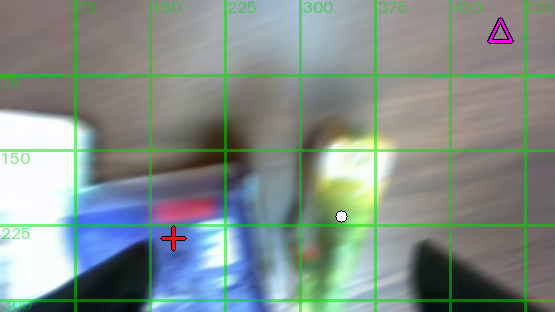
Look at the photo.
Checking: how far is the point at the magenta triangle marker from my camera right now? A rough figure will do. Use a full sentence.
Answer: The range from the camera to the point at the magenta triangle marker is 8 inches.
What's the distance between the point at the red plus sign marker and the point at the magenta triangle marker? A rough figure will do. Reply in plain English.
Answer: Straight-line distance, the point at the red plus sign marker to the point at the magenta triangle marker: 10 inches.
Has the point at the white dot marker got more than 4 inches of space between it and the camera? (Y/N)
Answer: Y
